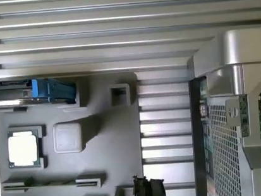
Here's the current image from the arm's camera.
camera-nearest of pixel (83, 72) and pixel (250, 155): pixel (250, 155)
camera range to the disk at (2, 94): 226 mm
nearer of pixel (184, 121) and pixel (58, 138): pixel (58, 138)
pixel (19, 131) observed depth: 364 mm
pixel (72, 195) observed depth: 368 mm
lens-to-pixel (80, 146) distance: 232 mm
